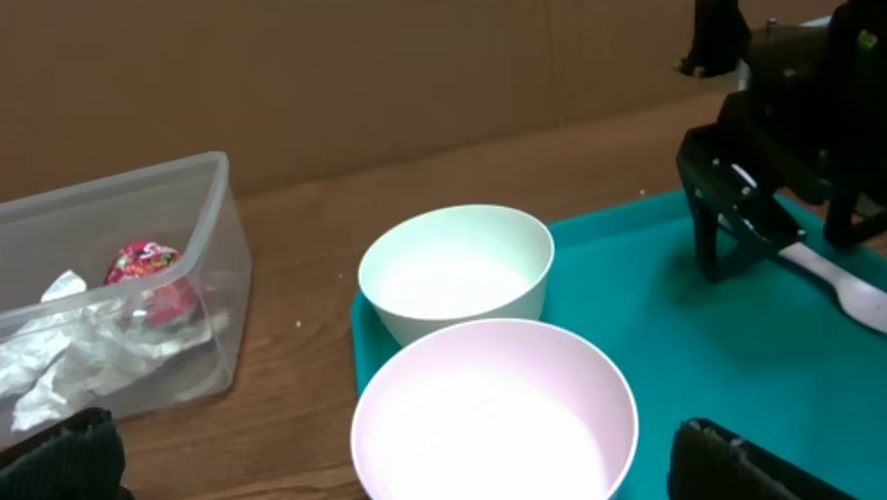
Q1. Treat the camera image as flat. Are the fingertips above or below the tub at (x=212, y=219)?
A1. below

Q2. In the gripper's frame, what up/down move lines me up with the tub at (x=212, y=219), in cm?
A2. 7.5 down

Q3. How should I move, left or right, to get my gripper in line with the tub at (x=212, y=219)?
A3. left

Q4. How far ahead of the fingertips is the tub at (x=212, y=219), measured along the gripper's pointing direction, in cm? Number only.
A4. 25.2

